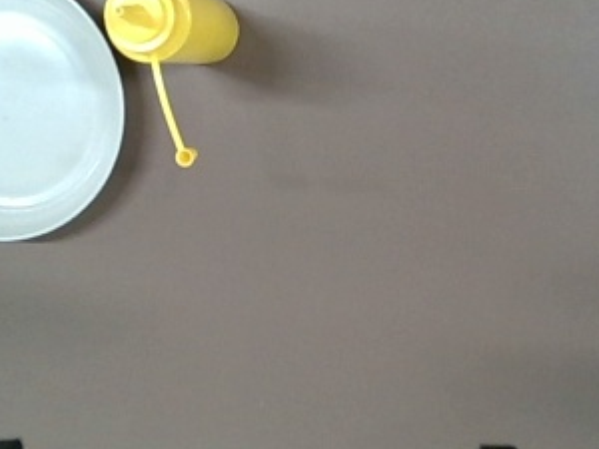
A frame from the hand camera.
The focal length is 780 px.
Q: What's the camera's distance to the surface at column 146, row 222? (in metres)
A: 0.580
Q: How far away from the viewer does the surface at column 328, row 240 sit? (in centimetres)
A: 56.3
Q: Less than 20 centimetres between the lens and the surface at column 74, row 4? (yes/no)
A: no
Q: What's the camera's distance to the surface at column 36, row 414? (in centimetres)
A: 62.6
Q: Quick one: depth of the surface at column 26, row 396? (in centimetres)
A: 62.4
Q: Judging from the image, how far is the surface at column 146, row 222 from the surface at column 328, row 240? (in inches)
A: 5.4
